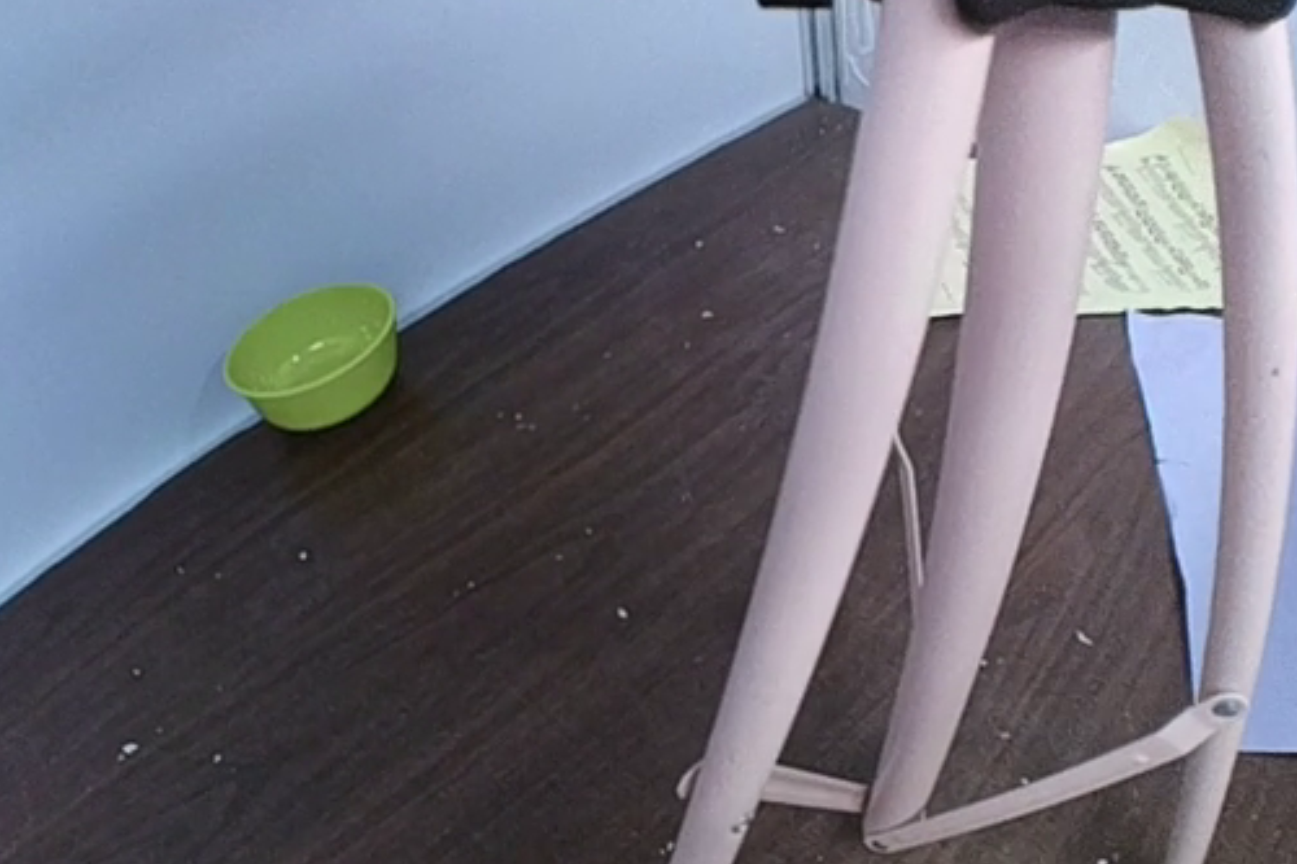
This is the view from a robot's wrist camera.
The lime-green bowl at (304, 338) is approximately 10 cm in width.
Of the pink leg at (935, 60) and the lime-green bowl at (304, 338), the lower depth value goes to the pink leg.
